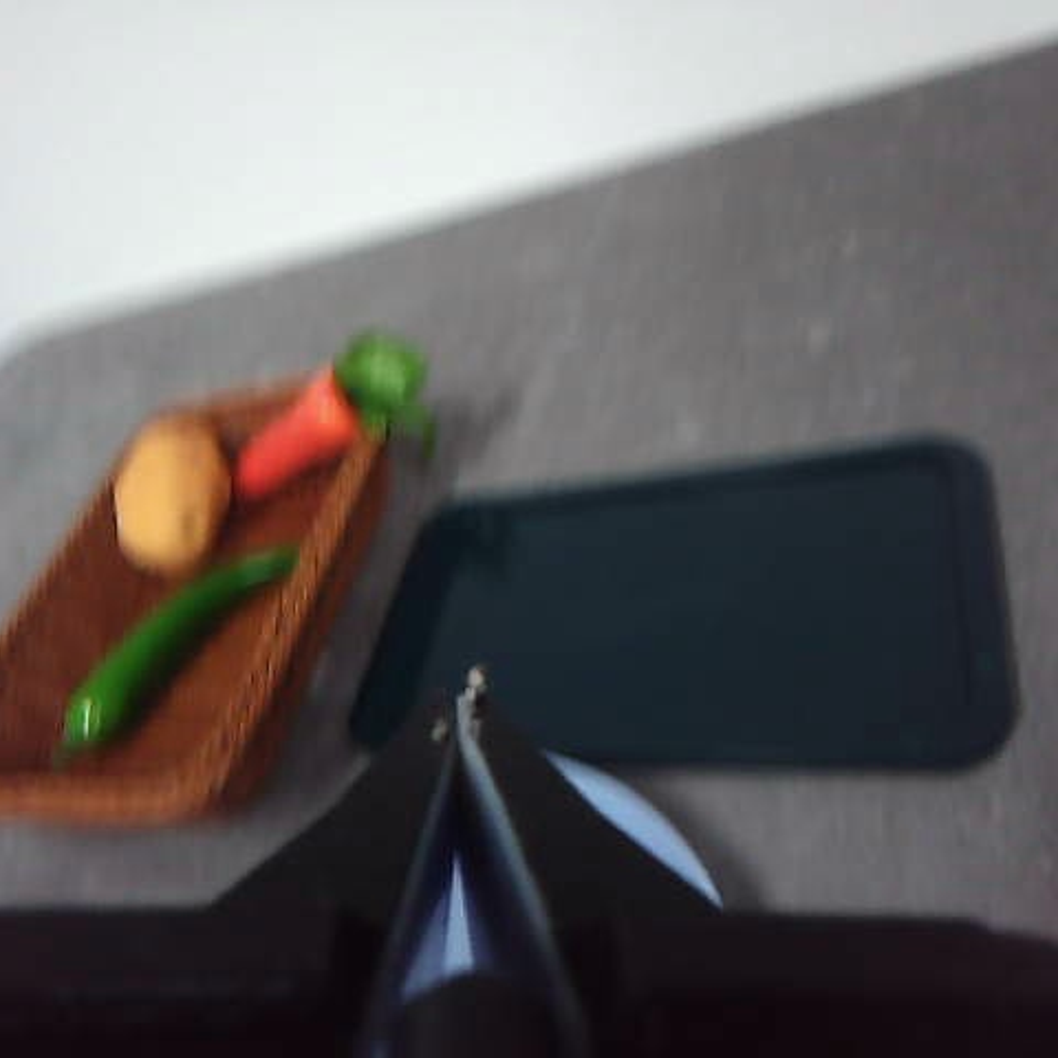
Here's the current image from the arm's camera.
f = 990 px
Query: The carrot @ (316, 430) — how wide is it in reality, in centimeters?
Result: 3.3
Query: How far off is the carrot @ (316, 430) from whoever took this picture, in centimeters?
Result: 53.6
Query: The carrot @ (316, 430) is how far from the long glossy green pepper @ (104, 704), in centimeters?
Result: 17.6
